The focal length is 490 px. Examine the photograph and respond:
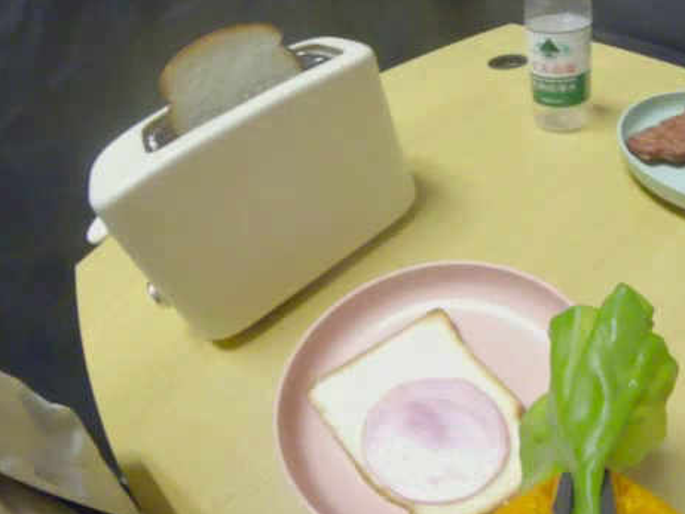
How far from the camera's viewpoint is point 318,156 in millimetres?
342

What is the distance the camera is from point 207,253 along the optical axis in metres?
0.34

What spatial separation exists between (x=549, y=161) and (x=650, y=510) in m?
0.40

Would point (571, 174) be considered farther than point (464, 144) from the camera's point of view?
No

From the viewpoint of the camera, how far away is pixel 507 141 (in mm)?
465

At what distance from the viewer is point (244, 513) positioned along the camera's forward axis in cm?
28.8

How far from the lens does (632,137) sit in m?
0.38

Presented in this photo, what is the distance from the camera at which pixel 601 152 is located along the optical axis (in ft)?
1.34

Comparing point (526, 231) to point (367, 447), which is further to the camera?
point (526, 231)

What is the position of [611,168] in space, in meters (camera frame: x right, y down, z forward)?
(0.236, -0.098, 0.387)

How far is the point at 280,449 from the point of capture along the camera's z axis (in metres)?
0.27

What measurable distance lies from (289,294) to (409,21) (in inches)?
27.84

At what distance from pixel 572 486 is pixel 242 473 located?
0.26 m

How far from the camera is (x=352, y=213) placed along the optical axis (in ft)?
1.26

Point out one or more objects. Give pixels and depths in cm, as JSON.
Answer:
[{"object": "bread", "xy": [379, 381], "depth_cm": 28.6}, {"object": "toaster", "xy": [256, 189], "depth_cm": 33.1}, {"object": "pink plate", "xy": [508, 308], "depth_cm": 30.0}]

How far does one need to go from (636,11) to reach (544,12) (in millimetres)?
375

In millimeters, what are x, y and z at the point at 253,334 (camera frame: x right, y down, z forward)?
(-77, 68, 394)

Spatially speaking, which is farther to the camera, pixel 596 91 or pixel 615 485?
pixel 596 91
